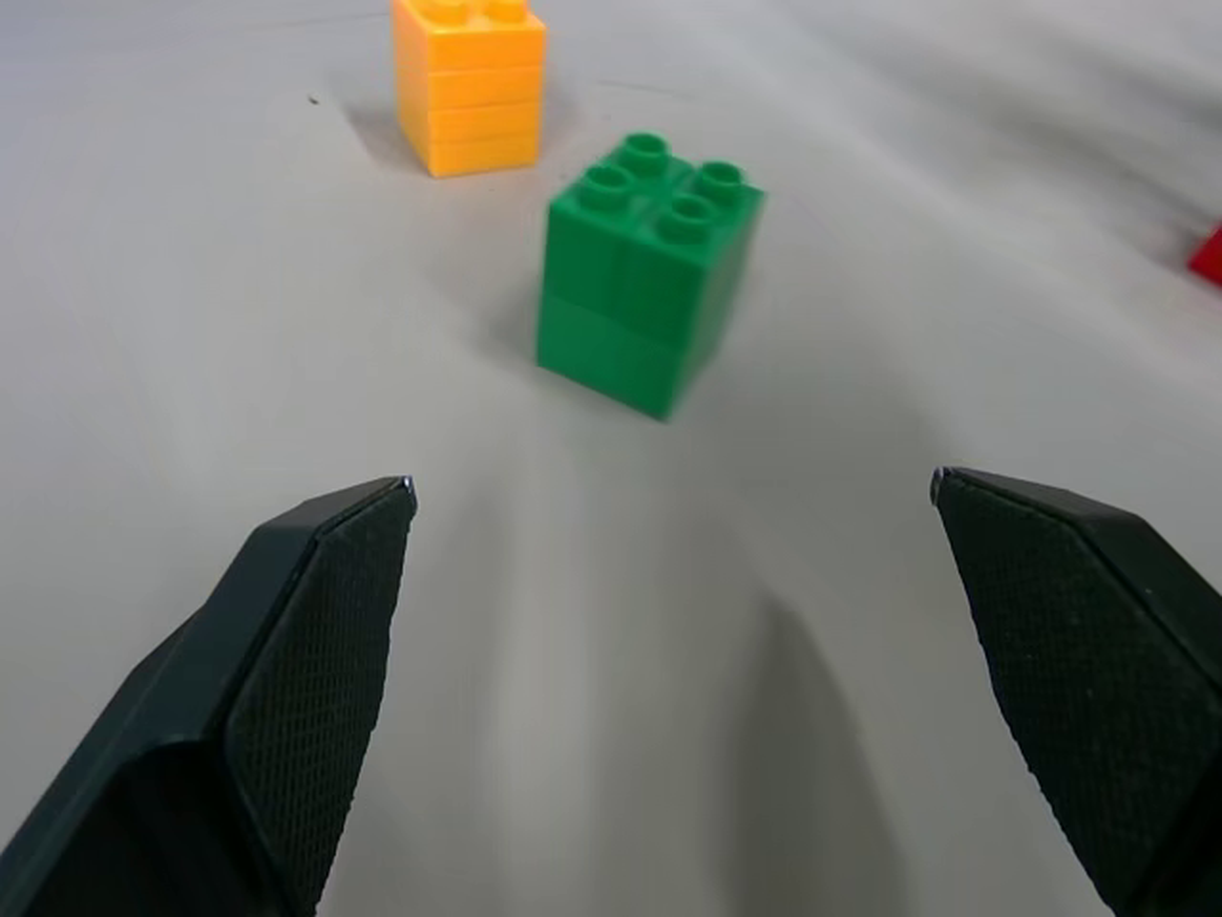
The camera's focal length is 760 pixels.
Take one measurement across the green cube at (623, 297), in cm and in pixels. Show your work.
Physical span ≈ 4.9 cm
Edge pixels: (589, 386), (679, 157)
Apparent span = √((679 − 589)² + (386 − 157)²) = 246 px
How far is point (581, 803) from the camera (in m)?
0.103
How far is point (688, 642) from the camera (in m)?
0.121
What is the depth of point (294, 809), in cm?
6.5
